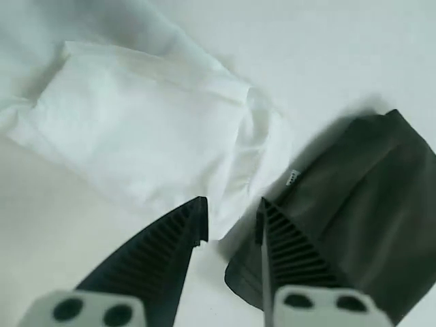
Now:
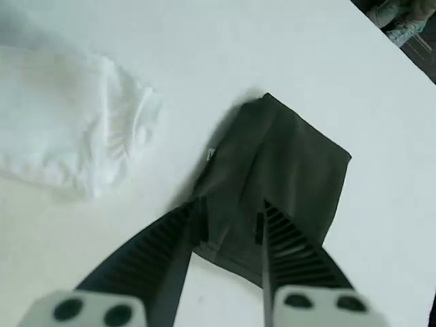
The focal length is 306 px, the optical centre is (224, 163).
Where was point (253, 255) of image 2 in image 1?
hidden
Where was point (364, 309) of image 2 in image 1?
on the gripper
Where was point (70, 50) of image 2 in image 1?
[144, 13]
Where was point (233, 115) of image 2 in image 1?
[336, 128]
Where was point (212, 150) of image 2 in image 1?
[296, 172]
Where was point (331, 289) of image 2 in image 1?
on the gripper
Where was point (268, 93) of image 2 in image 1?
[395, 110]
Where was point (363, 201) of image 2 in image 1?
out of view
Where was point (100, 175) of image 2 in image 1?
[155, 180]
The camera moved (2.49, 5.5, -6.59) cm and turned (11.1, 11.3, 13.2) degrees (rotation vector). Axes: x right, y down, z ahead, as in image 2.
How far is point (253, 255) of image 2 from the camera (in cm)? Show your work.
Same point in image 1: hidden, so can't triangulate
Depth ≈ 28.1 cm
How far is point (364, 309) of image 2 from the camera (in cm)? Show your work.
Same point in image 1: it moves with the camera, so can't triangulate
Depth ≈ 7.3 cm
